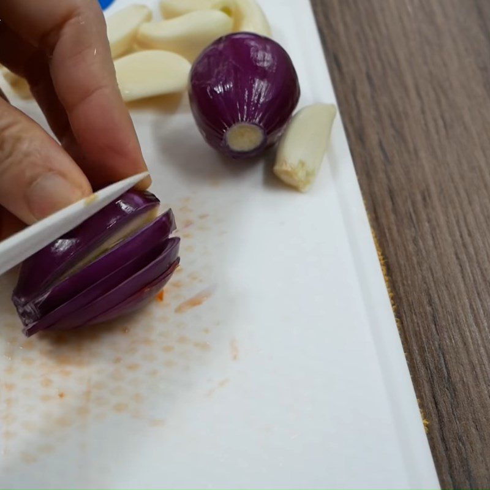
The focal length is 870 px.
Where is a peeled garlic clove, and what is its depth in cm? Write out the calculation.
Pixel: (185, 33)
Endpoints: (136, 41), (231, 24)
Size in the image = sqrt((231 - 136)^2 + (41 - 24)^2) = 97 px
Actual size: about 3.0 cm
Depth = focal length * actual size / size in the image = 870 * 3.0 / 97 = 26.9 cm
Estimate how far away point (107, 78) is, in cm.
22.8
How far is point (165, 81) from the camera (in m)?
0.259
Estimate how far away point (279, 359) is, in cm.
22.2
